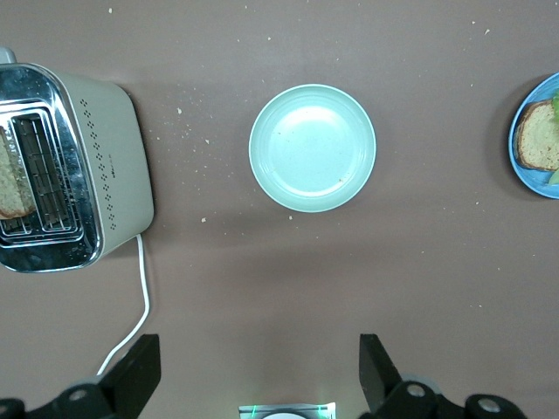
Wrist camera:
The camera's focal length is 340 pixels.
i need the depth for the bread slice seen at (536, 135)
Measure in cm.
49.9 centimetres.

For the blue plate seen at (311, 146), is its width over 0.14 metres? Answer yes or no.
yes

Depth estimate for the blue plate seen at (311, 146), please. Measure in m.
0.545 metres.

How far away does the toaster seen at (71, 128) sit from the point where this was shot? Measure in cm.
Approximately 38.4 centimetres.

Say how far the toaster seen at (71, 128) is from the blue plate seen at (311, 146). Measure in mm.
330 millimetres or so.

